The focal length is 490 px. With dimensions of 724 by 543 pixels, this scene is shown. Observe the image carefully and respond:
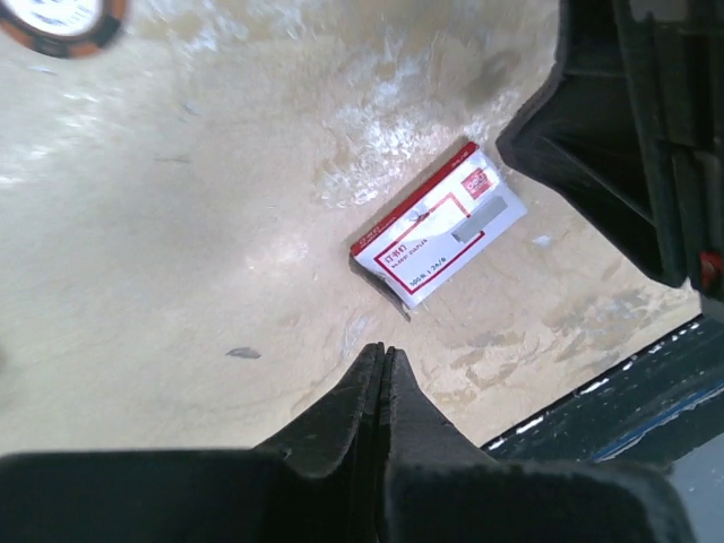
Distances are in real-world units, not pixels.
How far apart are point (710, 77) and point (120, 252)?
7.74 inches

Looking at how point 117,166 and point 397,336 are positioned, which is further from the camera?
point 397,336

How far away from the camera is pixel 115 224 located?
19.3 centimetres

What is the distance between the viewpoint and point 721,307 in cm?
9.6

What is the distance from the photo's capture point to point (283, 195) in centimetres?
19.8

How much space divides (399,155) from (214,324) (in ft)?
0.355

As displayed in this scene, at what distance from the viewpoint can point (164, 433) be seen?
241 millimetres

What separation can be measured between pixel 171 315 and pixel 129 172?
62 millimetres

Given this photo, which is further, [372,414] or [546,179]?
[546,179]

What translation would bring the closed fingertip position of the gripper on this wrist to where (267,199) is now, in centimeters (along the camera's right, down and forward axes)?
(-4.4, -5.4, 5.0)

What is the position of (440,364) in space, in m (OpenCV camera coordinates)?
(0.042, 0.049, 0.253)

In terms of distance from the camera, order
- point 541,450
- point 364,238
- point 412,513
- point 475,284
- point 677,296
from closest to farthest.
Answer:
point 412,513, point 364,238, point 475,284, point 677,296, point 541,450

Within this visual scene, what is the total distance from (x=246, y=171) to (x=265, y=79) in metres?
0.035

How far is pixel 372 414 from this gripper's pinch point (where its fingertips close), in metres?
0.057

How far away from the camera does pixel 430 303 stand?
9.23 inches

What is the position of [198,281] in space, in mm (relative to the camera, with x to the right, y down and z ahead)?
(-67, 4, 209)

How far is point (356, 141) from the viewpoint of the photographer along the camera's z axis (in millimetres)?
193

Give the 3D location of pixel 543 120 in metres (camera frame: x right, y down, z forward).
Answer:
(0.051, -0.043, 0.132)

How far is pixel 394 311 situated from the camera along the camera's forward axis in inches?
9.18

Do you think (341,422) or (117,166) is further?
(117,166)

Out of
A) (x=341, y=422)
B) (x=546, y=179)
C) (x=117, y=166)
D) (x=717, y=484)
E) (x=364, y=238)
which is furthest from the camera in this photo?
(x=717, y=484)

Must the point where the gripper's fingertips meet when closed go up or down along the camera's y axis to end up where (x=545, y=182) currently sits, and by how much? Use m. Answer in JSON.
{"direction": "up", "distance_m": 0.055}

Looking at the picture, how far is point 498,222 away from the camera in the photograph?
0.684 ft

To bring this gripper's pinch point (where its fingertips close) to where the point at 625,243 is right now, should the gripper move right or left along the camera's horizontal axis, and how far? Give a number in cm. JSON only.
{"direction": "right", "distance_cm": 6.6}

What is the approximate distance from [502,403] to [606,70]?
0.711 ft

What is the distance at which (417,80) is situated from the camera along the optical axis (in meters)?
0.186

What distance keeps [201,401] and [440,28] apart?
7.59 inches
